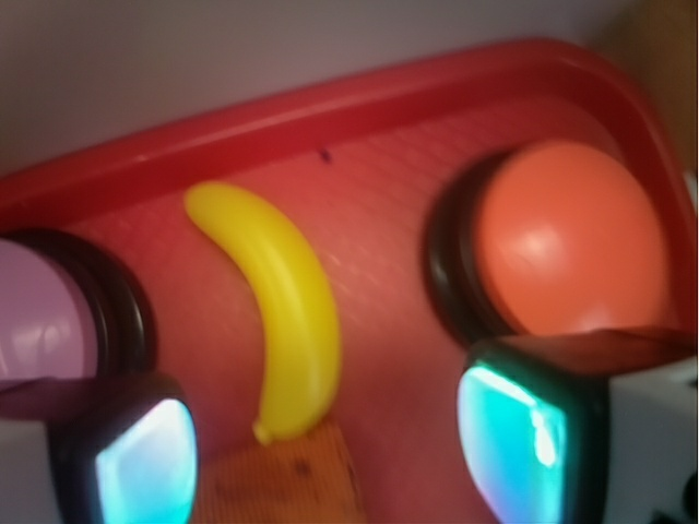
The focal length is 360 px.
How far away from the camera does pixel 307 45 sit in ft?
0.397

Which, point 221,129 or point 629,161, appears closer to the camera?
point 221,129

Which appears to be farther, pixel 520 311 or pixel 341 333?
pixel 341 333

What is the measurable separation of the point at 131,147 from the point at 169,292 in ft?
0.175

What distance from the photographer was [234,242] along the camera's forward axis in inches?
4.68

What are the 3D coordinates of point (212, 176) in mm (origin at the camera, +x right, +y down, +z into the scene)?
(-46, -35, 138)

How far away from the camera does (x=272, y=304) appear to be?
0.115 meters

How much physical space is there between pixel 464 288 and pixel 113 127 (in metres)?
0.135

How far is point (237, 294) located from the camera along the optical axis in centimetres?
13.4

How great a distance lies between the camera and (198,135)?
12.7cm

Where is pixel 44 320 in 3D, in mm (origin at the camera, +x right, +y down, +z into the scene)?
(-82, 15, 97)

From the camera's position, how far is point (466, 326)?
13.0 centimetres

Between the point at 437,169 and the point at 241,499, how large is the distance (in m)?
0.138

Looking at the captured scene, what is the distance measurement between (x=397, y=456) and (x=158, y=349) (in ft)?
0.315

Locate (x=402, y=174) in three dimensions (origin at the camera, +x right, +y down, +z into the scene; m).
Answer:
(0.029, -0.038, 0.147)

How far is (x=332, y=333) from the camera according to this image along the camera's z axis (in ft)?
0.386

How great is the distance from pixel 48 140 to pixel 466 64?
0.521 ft

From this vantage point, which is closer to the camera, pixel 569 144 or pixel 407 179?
pixel 569 144

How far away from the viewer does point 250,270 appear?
11.8 cm

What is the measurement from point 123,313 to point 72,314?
1.9cm

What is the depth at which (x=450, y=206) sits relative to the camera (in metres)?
0.134
